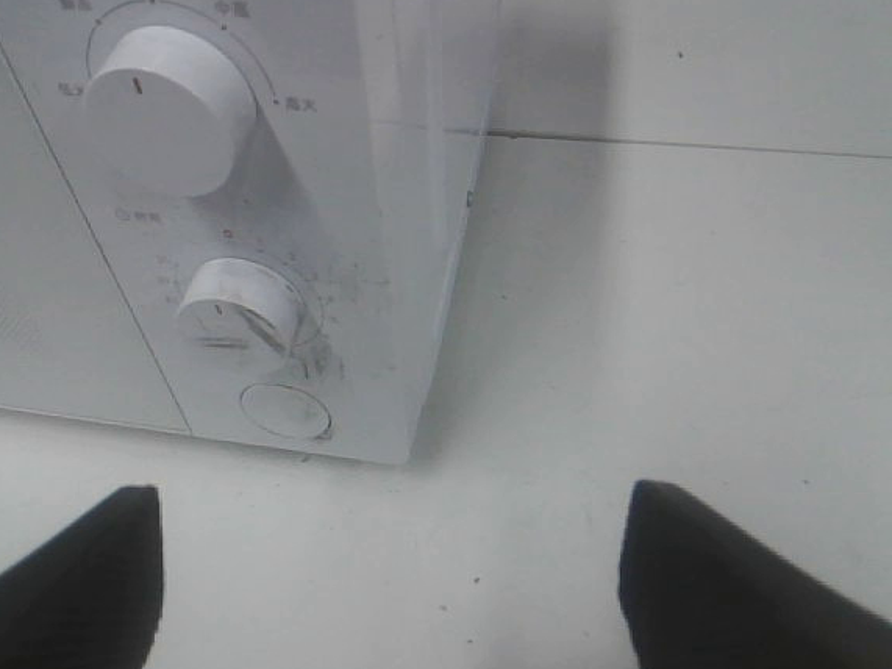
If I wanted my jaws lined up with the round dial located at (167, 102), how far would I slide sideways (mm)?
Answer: Approximately 48 mm left.
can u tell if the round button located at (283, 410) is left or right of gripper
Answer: My answer: left.
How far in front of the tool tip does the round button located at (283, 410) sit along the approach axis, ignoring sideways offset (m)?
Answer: 0.165 m more.
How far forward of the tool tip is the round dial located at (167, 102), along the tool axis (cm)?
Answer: 8.2 cm in the pointing direction.
